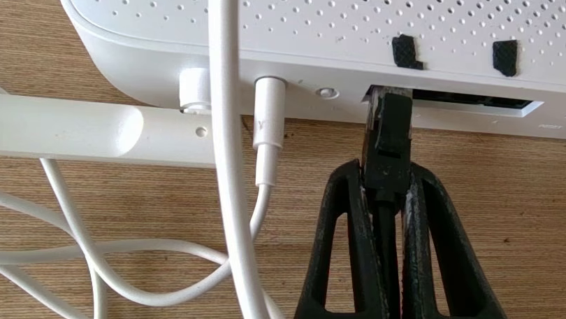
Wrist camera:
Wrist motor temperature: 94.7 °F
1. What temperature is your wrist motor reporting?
94.7 °F
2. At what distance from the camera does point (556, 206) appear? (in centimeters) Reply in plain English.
I'd estimate 15.9 cm.
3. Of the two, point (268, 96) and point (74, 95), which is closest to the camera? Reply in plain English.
Point (268, 96).
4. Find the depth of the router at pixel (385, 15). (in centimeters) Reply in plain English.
About 13.2 cm.
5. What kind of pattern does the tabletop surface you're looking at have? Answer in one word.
Woodgrain
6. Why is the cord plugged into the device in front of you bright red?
It isn't red; it's white.
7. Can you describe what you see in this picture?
A black gripper reaches into a slot on the edge of a white electronic device, with white cables lying nearby on a wood-grain surface.
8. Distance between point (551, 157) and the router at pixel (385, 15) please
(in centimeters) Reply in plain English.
approx 9.2 cm
